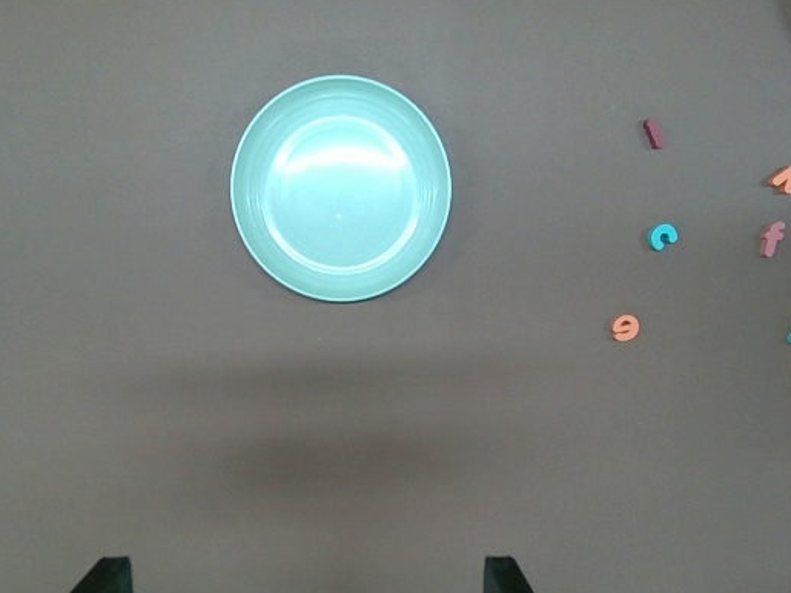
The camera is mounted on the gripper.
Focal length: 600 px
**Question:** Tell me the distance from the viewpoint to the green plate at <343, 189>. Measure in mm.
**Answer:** 547mm

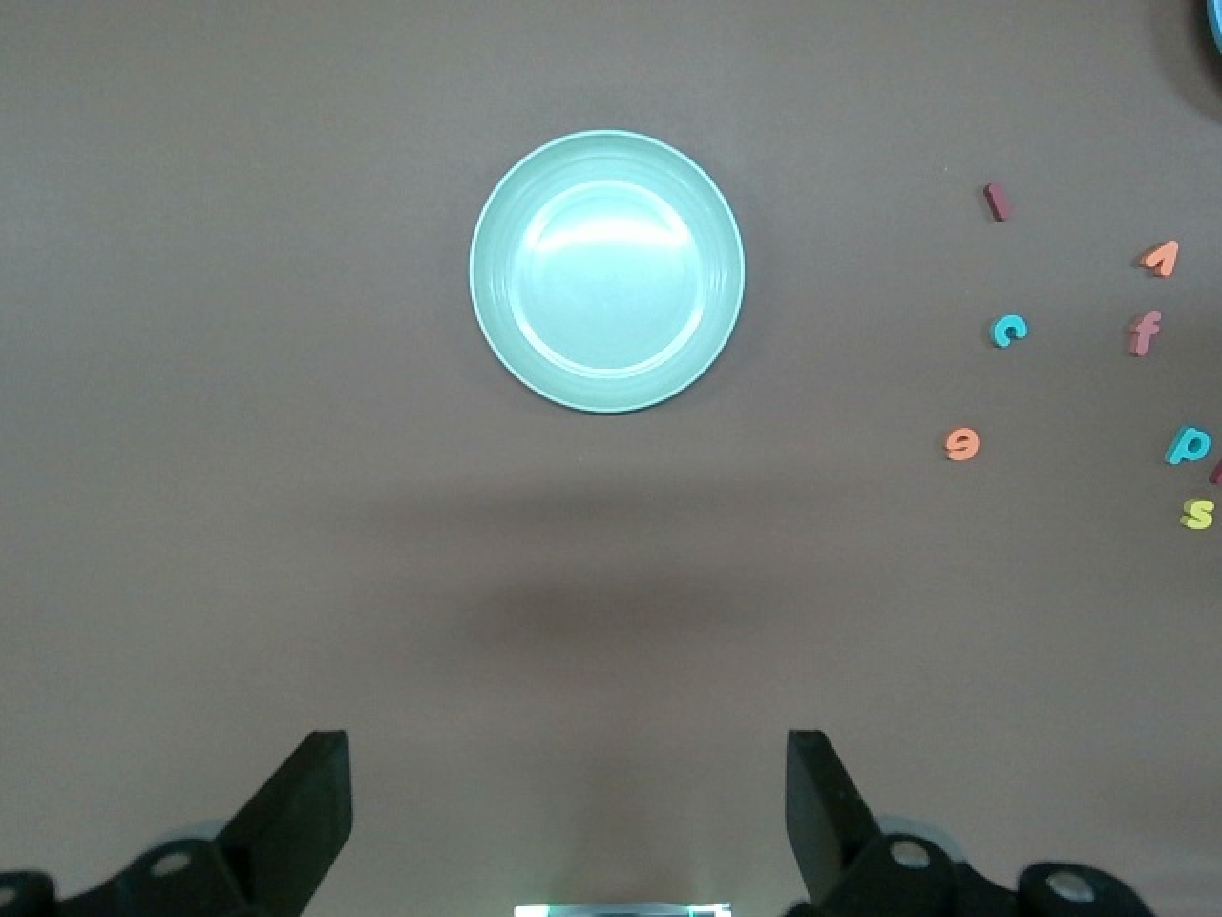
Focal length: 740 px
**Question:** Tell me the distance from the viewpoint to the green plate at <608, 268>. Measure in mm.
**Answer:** 544mm

